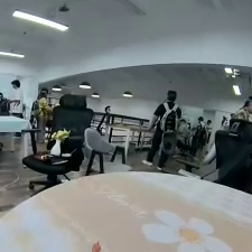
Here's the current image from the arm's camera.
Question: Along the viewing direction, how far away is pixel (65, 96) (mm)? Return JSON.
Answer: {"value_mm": 1915}

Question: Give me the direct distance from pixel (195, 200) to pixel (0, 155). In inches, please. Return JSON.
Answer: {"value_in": 140.1}

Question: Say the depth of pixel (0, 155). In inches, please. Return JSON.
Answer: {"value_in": 109.1}

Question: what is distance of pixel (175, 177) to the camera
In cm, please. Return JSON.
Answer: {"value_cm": 66.0}

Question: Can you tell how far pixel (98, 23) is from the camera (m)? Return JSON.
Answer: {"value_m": 4.599}

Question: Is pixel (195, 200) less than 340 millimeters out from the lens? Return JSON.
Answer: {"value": false}

